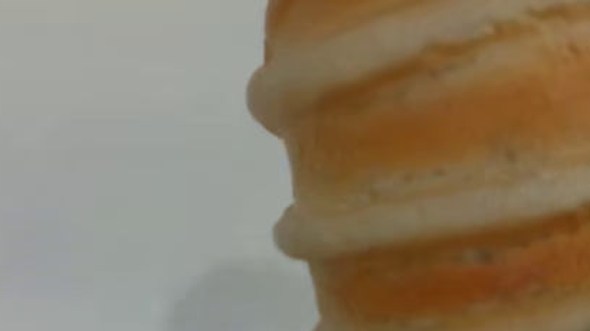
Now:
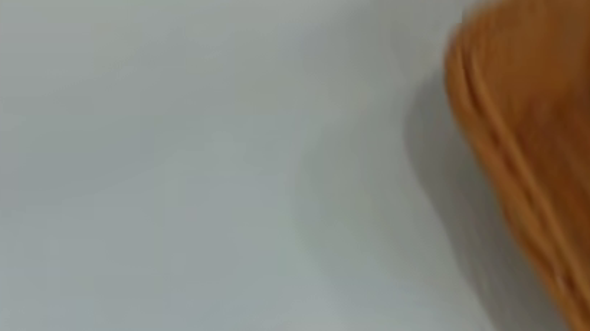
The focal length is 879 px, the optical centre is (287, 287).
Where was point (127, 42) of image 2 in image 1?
[228, 258]
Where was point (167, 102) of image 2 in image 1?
out of view
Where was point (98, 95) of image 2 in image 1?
[171, 309]
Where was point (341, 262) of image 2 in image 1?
out of view
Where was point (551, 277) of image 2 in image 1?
out of view
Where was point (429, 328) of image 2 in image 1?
out of view
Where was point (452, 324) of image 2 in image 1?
out of view
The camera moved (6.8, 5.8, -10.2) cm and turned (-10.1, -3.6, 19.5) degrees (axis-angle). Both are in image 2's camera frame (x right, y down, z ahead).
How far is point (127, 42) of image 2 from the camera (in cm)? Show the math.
Same point in image 1: (228, 258)
Lens distortion: small
Without the rotation = (228, 258) rotated by (10.1, 3.6, -19.5) degrees = (249, 116)
Disparity in x = 249 - 127 = 122 px
Pixels from centre = 249 - 287 = -38 px
Depth = (focal length * move right - pixels from centre * move ahead) / disparity = (879 * 6.8 - (-38) * (-10.2)) / 122 = (5977.2 - 387.6) / 122 = 5589.6 / 122 = 45.8 cm
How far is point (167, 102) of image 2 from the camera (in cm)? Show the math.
Same point in image 1: out of view, so can't triangulate
Estimated depth ~ 45.2 cm
